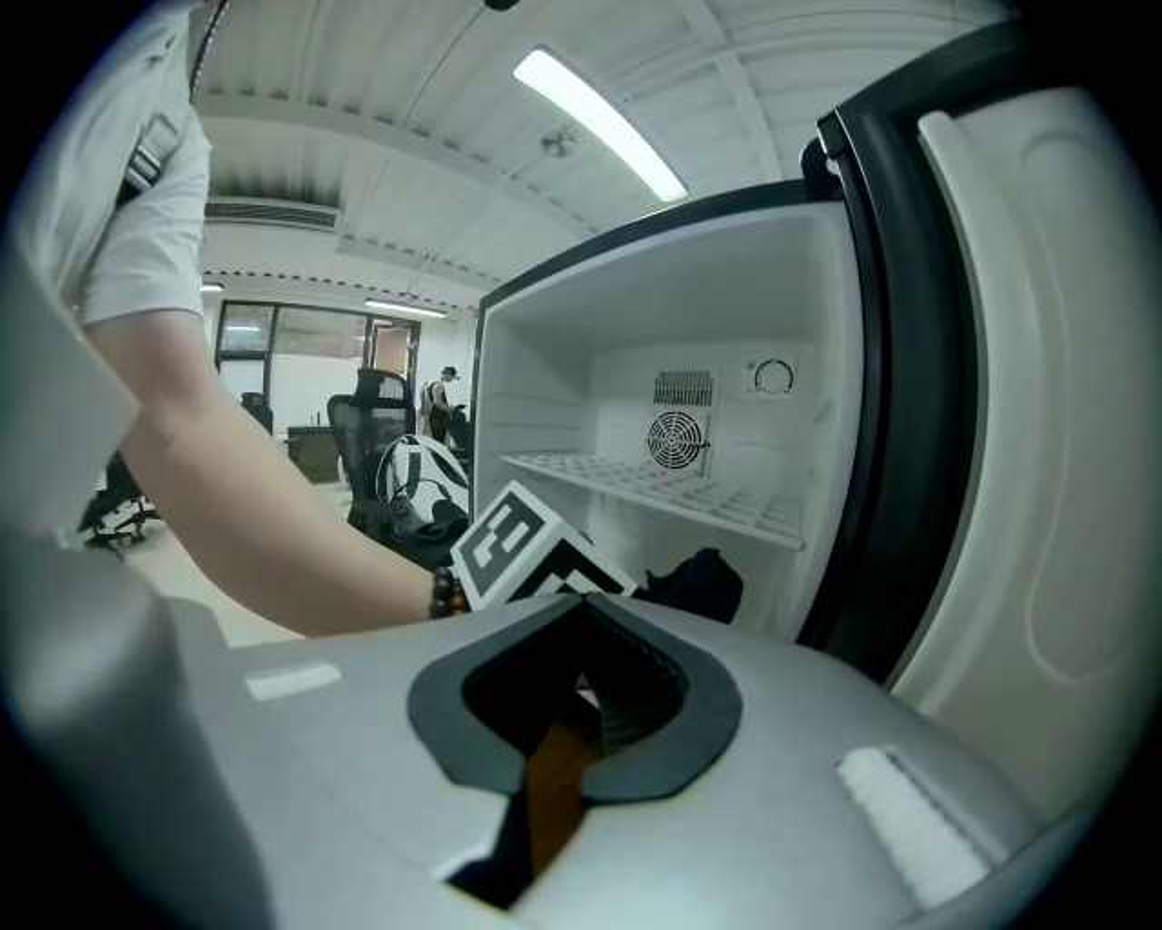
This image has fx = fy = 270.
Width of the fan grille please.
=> 8 centimeters
